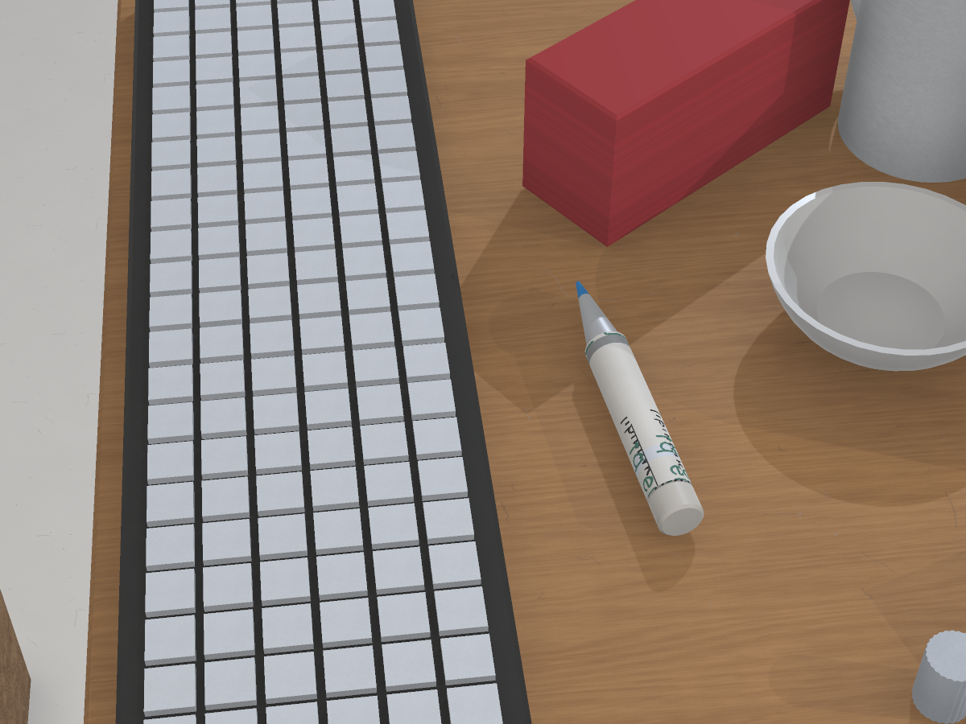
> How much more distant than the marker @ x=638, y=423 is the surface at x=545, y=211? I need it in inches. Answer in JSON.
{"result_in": 4.1}
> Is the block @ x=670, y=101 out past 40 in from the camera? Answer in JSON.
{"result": false}
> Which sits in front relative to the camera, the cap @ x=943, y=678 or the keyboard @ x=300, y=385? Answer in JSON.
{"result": "cap"}
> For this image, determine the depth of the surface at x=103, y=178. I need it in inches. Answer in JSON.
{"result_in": 70.7}
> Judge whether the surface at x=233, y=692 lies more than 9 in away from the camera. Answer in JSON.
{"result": true}
